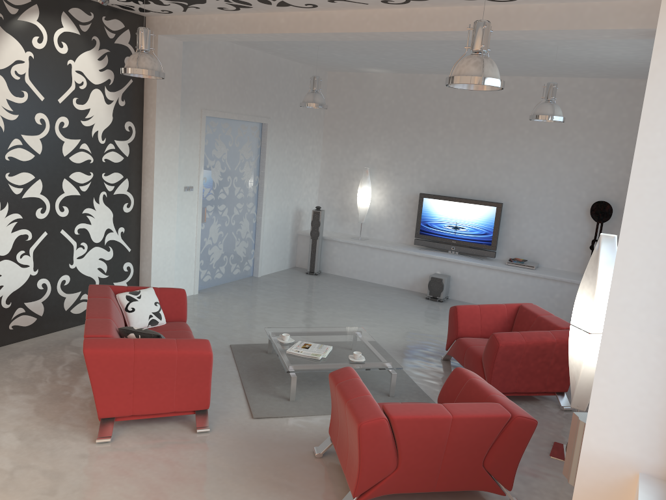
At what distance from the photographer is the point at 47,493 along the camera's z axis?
356 cm

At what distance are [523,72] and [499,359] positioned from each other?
4929 mm

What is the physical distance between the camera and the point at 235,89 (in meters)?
8.21

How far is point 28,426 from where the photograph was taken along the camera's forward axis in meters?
4.32

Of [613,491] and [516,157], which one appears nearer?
[613,491]

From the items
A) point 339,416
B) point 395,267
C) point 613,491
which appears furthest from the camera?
point 395,267

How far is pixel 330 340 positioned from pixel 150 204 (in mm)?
2835

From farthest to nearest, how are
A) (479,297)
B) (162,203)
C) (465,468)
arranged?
(479,297) → (162,203) → (465,468)

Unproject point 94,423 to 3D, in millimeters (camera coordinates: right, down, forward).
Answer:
(-1834, 1334, 4438)

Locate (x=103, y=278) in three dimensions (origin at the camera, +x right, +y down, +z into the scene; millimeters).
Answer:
(-2668, 337, 6711)

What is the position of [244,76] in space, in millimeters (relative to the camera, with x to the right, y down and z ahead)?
(-1283, -2505, 8335)

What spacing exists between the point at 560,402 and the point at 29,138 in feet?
18.7

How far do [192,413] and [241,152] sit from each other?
5.03 metres

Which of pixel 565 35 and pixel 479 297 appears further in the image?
pixel 479 297

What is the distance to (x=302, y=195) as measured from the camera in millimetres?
10292

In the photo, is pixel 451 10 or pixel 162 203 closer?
pixel 451 10

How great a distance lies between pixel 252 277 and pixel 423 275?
2.77 m

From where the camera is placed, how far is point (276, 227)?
31.9 feet

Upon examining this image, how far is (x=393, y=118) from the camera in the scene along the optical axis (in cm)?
988

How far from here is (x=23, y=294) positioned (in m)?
5.86

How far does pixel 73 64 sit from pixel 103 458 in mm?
4003

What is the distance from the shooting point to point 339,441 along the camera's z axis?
13.1 feet

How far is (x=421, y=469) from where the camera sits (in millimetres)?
3560
